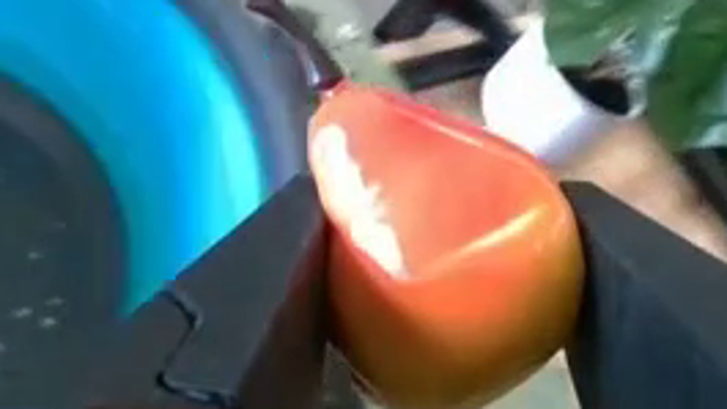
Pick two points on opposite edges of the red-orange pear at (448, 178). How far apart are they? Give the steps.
Actual span ≈ 2.2 cm
Edge pixels: (321, 212), (534, 157)
Apparent span = sqrt((534 - 321)^2 + (212 - 157)^2) = 220 px
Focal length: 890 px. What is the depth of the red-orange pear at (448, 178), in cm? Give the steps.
Distance = focal length * actual span / apparent span = 890 * 2.2 / 220 = 8.9 cm
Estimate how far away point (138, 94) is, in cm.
29.3
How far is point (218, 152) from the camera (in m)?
0.28
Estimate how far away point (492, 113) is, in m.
0.67
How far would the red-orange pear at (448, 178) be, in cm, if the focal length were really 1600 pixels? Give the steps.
Distance = focal length * actual span / apparent span = 1600 * 2.2 / 220 = 16.0 cm
